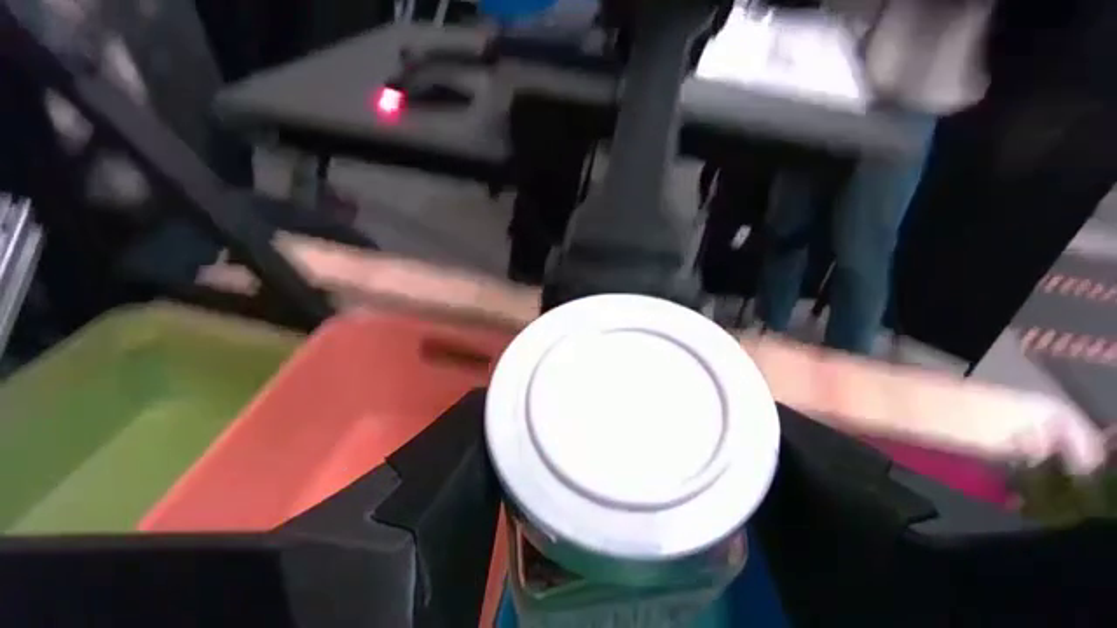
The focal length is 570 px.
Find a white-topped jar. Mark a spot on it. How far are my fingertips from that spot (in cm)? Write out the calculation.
Where the fingertips would meet: pixel (618, 414), depth ≈ 10.9 cm
White-topped jar: pixel (634, 421), depth ≈ 8.6 cm
Ahead = object depth - fingertip depth = 8.6 - 10.9 = -2.3 cm
Right of the fingertips ≈ 0.0 cm
Down from the fingertips ≈ -0.3 cm
Straight-line distance = sqrt(ahead^2 + right^2 + down^2) = sqrt((-2.3)^2 + 0.0^2 + (-0.3)^2) = 2.3 cm
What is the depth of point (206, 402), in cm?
36.5
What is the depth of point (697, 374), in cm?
9.2
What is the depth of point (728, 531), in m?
0.08
